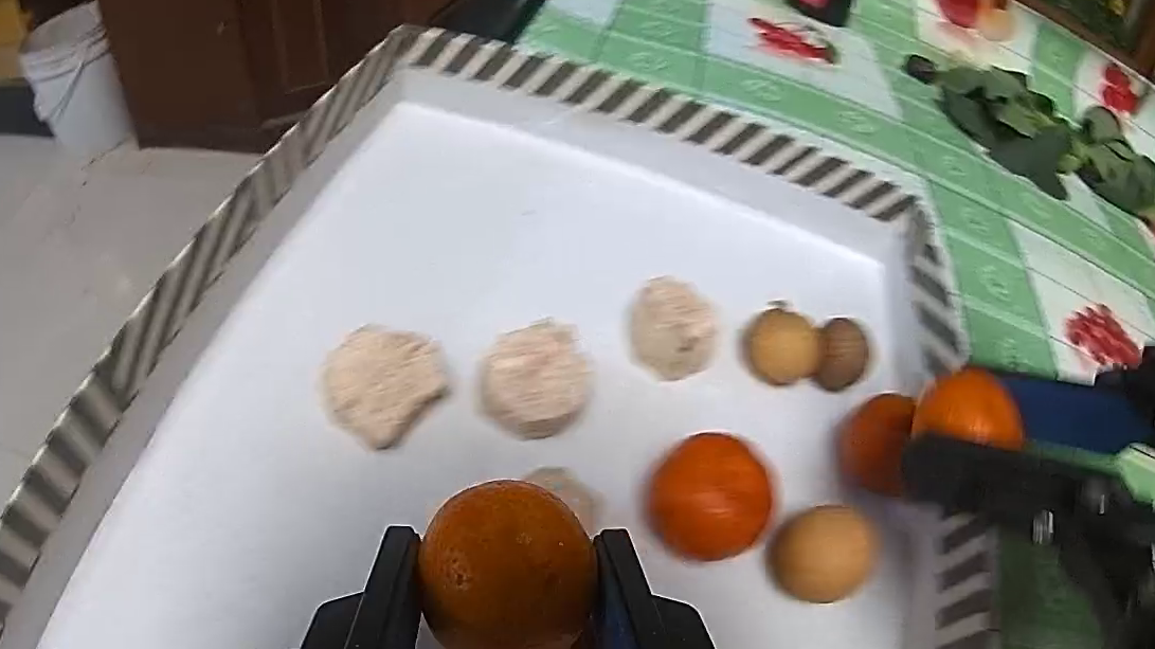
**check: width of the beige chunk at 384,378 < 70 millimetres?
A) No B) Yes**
B

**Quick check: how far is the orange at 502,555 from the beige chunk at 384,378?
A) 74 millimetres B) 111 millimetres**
A

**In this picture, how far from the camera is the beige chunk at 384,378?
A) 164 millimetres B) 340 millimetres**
A

